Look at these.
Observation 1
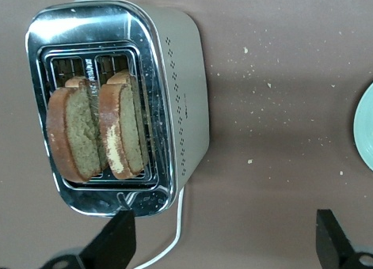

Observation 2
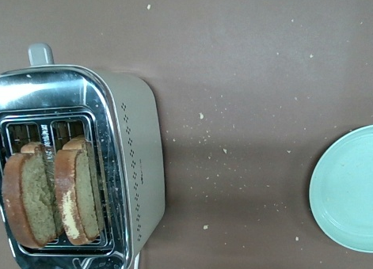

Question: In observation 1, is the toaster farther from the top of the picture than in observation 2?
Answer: no

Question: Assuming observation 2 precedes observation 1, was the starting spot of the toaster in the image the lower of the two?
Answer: yes

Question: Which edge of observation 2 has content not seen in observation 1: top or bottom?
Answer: top

